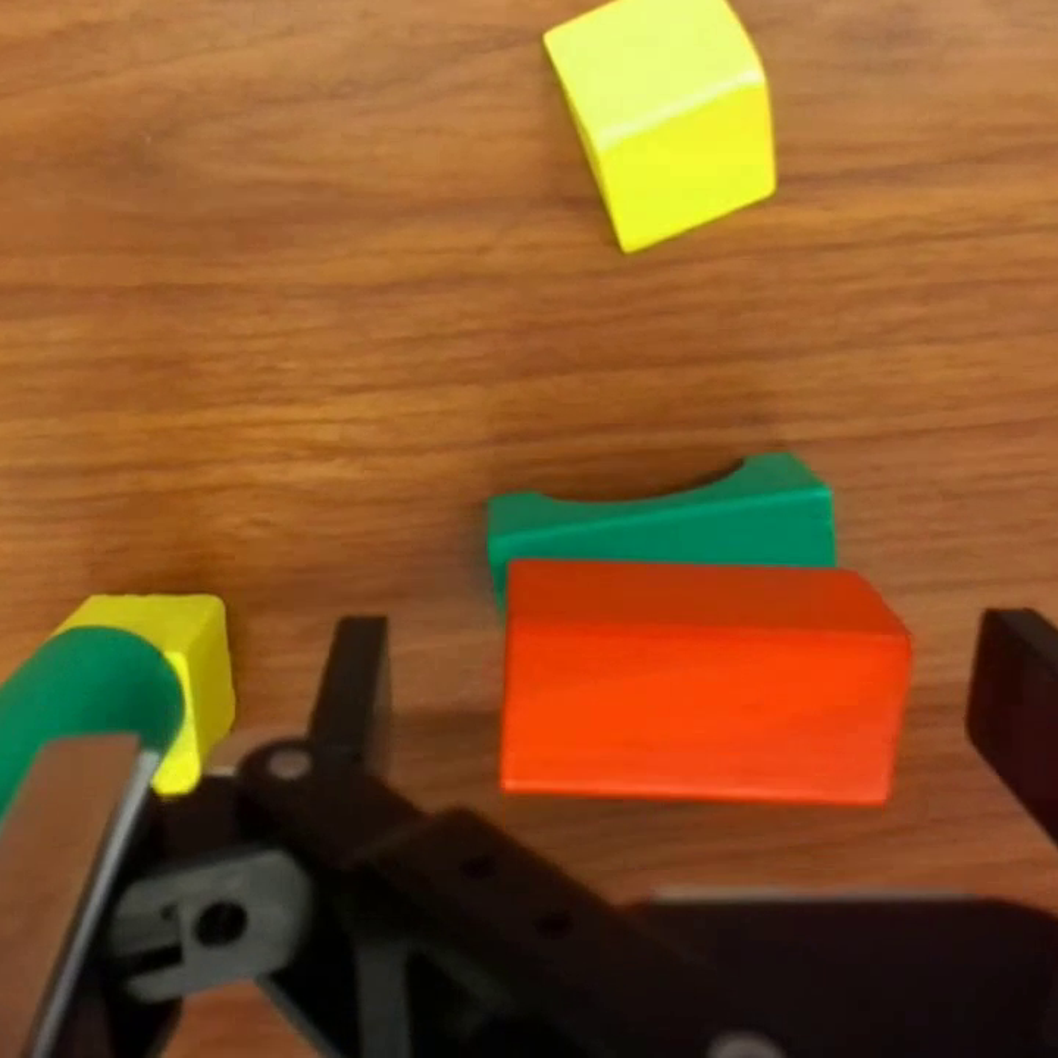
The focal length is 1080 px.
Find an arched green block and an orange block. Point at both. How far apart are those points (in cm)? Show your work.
Arched green block: pixel (666, 529), depth ~ 18.6 cm
Orange block: pixel (698, 719), depth ~ 16.1 cm
Difference in the image plane ~ 2.8 cm
Depth difference = 18.6 - 16.1 = 2.5 cm
Straight-line distance = sqrt(difference in the image plane**2 + depth difference**2) = sqrt(2.8**2 + 2.5**2) = 3.8 cm
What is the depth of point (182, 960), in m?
0.113
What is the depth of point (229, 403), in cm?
20.6
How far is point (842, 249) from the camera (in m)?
0.197
